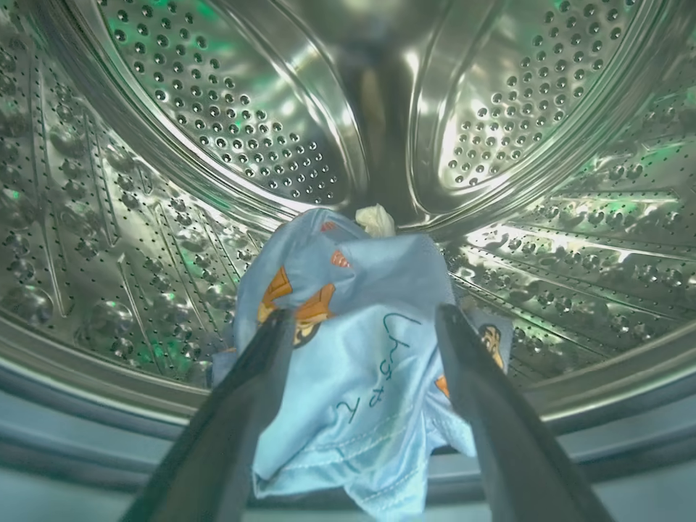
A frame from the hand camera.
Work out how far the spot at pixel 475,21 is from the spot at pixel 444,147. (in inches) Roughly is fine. around 4 in
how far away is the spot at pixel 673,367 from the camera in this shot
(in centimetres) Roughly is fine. around 13 cm
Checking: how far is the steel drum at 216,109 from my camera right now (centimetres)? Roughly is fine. around 35 cm
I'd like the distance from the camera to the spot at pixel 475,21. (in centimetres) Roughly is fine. around 27 cm
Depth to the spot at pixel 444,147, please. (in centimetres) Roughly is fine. around 35 cm
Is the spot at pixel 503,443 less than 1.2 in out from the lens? no
